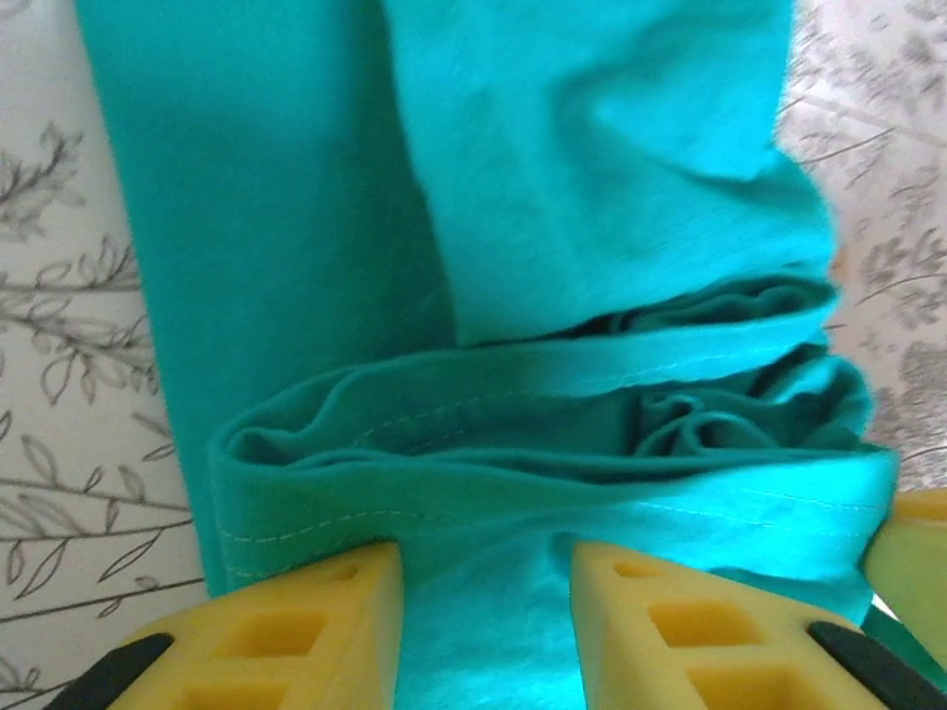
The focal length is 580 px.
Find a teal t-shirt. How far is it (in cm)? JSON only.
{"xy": [484, 258], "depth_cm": 8.2}
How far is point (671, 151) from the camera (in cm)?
9.1
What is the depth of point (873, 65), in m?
0.201
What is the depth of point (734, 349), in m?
0.095
